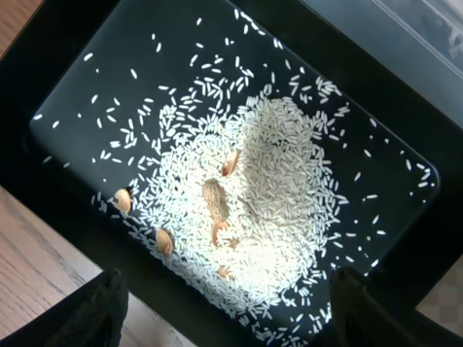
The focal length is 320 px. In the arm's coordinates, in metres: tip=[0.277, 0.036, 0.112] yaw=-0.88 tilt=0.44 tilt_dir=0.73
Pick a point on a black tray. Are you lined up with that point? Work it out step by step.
Black tray: at (27, 85)
Spot straight below the gripper: (225, 221)
Gap right in the picture ≈ -0.128 m
Gap up in the picture ≈ 0.085 m
Picture right, in the arm's axes = (cos(yaw), sin(yaw)) = (cos(-0.88), sin(-0.88)) = (0.637, -0.771)
Picture up, in the arm's axes = (-sin(yaw), cos(yaw)) = (0.771, 0.637)
Move = gap right × picture right + gap up × picture up = -0.128 × (0.637, -0.771) + 0.085 × (0.771, 0.637) = (-0.016, 0.153) m
Goal = tip + move = (0.277, 0.036) + (-0.016, 0.153) = (0.261, 0.189) m
Length of the move = √((-0.016)² + 0.153²) = 0.154 m
Lined up (within 0.02 m)? 0.154 ≥ 0.02, so no
